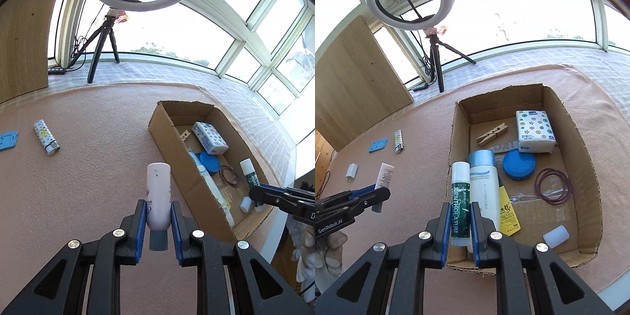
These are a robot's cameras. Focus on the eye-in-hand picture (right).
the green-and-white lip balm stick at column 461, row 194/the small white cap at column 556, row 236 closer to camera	The green-and-white lip balm stick.
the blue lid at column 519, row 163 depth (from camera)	20.8cm.
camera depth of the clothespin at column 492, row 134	24.9cm.
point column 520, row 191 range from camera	19.9cm.
